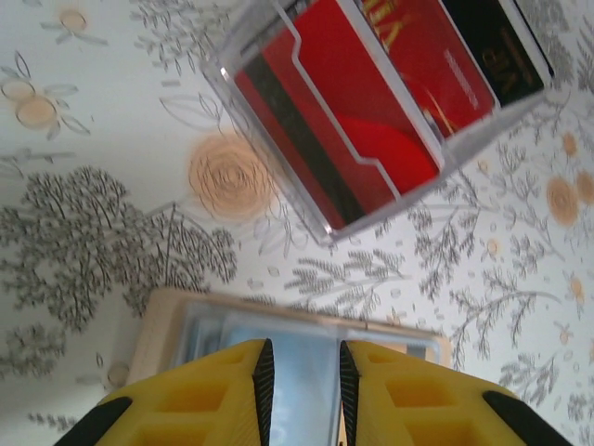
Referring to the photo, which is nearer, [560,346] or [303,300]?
[303,300]

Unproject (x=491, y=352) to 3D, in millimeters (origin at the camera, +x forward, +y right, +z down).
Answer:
(217, 116, 78)

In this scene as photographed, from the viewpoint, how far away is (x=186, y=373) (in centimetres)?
7.2

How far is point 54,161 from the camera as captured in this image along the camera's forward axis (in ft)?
0.440

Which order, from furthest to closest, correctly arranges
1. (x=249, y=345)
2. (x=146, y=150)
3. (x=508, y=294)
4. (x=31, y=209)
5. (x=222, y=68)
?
(x=508, y=294) → (x=222, y=68) → (x=146, y=150) → (x=31, y=209) → (x=249, y=345)

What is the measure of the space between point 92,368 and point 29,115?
0.096 m

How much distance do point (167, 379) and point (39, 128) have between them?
0.117 m

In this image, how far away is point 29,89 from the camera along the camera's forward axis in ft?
0.441

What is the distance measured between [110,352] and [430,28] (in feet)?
0.598

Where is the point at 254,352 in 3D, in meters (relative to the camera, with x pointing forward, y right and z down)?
(0.081, -0.010, 0.029)

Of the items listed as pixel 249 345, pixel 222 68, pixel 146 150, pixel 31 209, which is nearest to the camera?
pixel 249 345

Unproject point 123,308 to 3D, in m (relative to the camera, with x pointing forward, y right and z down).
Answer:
(0.136, -0.067, 0.032)

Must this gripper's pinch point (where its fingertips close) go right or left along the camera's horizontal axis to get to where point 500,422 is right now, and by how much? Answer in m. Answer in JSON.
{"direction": "right", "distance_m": 0.029}

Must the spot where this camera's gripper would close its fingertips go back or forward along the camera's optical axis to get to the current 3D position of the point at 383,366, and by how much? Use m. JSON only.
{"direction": "back", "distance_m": 0.020}

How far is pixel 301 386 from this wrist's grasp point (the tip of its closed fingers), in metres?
0.066

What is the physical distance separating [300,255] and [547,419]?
201 millimetres

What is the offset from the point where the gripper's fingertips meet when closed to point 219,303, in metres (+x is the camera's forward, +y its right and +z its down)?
(0.058, -0.036, -0.001)

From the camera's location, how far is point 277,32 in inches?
5.90

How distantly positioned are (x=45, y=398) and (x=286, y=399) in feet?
0.282

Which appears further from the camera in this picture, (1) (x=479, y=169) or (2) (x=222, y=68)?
(1) (x=479, y=169)

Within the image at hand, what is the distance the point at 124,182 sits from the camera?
144 mm

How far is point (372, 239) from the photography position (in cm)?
19.3

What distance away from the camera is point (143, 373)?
13.5 cm

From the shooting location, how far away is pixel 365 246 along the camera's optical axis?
0.190 m

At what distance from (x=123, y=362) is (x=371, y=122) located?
0.134 meters

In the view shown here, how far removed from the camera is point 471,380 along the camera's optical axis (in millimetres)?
67

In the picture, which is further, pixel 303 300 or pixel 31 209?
pixel 303 300
